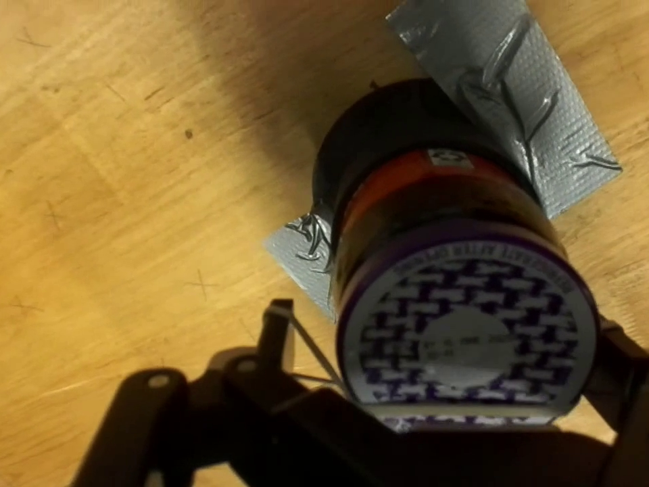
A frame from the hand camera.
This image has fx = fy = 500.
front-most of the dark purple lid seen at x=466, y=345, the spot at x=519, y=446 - The spot at x=519, y=446
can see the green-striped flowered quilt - Nope
